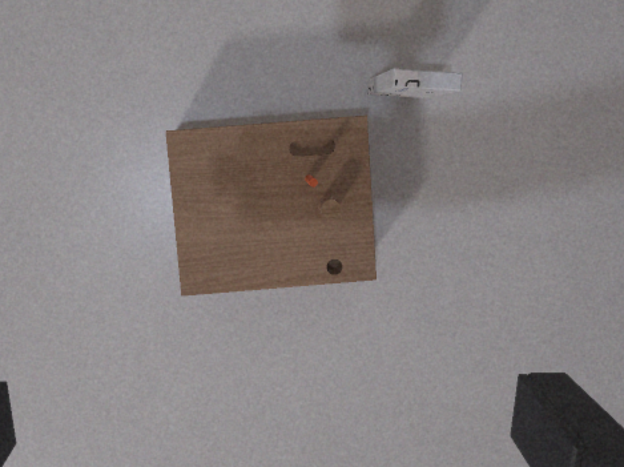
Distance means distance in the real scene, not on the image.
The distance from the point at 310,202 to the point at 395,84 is 9 cm.
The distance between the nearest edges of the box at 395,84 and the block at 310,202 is 2 cm.
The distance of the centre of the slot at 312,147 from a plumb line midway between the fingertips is 6 cm.
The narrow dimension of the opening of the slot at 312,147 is 1 cm.
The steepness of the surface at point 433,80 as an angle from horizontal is 1 deg.
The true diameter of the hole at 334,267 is 1 cm.
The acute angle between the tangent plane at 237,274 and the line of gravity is 90 deg.
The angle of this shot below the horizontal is 77 deg.
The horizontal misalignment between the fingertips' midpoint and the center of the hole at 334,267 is 6 cm.
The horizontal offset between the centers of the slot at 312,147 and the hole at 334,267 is 8 cm.
